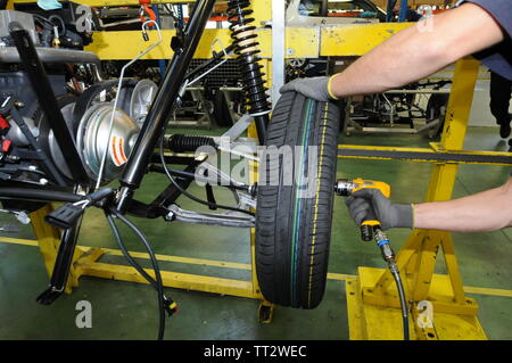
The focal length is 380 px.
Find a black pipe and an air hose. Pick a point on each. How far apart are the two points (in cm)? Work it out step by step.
Black pipe: pixel (48, 100), depth ≈ 89.7 cm
Air hose: pixel (395, 275), depth ≈ 81.4 cm
Offset across the image ≈ 87.4 cm
Depth offset = 89.7 - 81.4 = 8.3 cm
Distance = sqrt(offset across the image^2 + depth offset^2) = sqrt(87.4^2 + 8.3^2) = 87.8 cm
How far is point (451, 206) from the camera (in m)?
1.073
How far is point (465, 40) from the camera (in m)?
0.740
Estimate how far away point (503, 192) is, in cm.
107.2
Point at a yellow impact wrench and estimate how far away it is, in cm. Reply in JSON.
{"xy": [358, 186], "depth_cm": 102.2}
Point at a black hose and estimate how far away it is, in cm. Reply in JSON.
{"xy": [155, 269], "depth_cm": 86.5}
